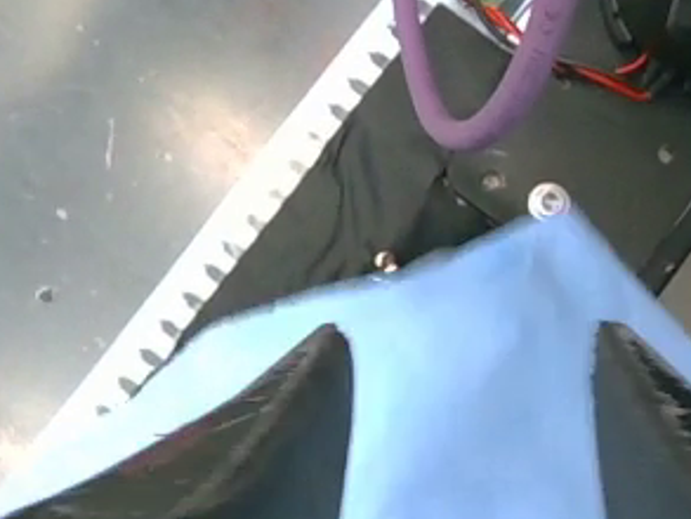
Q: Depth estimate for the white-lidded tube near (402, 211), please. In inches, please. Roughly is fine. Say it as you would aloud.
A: not found
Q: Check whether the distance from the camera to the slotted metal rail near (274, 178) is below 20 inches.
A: yes
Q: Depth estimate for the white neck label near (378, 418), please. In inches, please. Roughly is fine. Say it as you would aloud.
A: no white neck label in view
